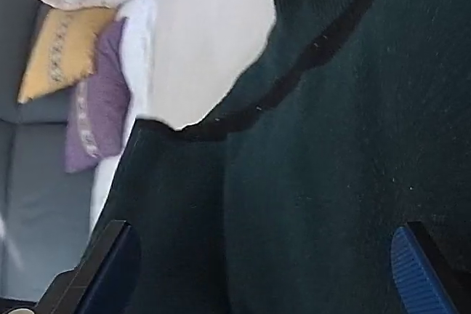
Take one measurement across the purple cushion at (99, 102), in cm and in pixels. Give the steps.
Actual size: about 51.3 cm
Edges: (90, 168), (111, 23)
Apparent size = sqrt((111 - 90)^2 + (168 - 23)^2) = 147 px
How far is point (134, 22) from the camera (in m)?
1.412
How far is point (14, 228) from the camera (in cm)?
155.5
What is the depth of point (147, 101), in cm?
123.1
